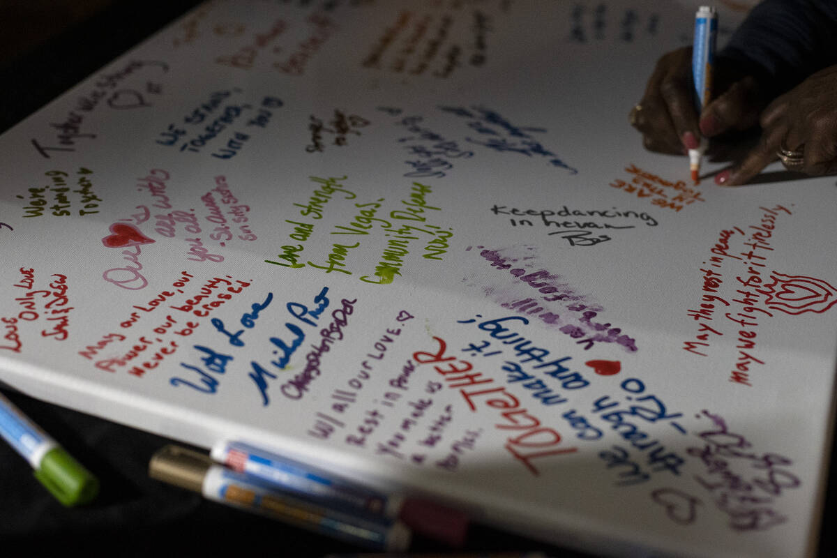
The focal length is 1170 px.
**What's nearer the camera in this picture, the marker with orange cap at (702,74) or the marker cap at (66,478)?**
In this photo, of the marker with orange cap at (702,74) and the marker cap at (66,478), the one closer to the camera is the marker cap.

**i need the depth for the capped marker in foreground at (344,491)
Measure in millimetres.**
The camera is separated from the capped marker in foreground at (344,491) by 569 mm.

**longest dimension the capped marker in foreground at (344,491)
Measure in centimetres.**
The overall length of the capped marker in foreground at (344,491) works out to 12.9 cm.

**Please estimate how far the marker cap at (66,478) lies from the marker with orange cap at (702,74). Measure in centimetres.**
From the marker cap at (66,478) to the marker with orange cap at (702,74) it is 48.8 cm.

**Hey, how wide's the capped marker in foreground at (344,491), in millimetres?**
A grasp on the capped marker in foreground at (344,491) requires a jaw opening of about 14 mm.

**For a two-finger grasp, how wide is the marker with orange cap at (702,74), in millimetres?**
The width of the marker with orange cap at (702,74) is 12 mm.

